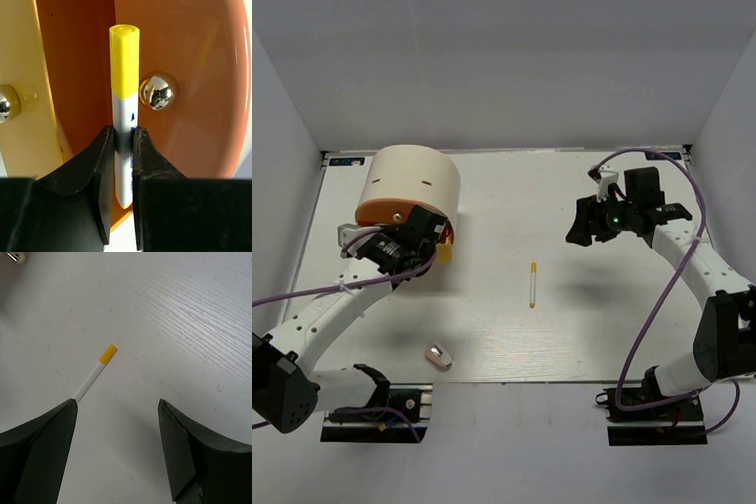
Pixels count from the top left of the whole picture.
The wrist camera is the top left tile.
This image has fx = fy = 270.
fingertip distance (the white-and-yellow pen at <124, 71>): 0.04 meters
